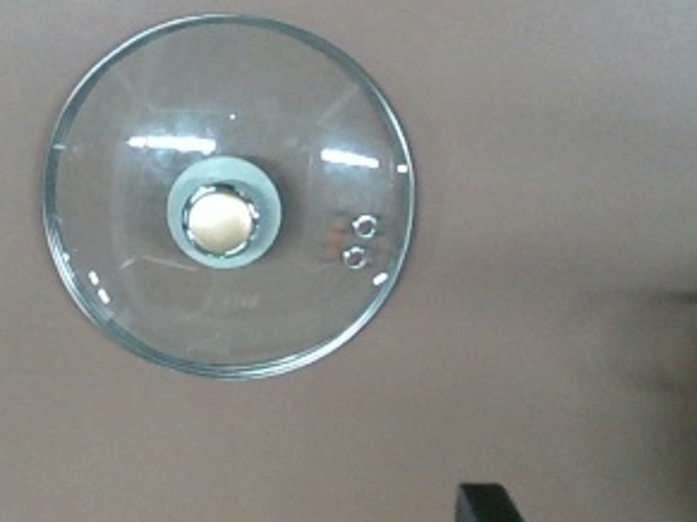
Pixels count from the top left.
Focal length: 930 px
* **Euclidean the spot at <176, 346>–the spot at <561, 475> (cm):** 28
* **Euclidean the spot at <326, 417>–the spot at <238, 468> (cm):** 7
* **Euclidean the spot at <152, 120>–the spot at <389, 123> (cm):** 15
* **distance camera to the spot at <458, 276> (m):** 0.62
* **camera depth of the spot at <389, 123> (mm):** 592
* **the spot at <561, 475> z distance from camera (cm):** 66
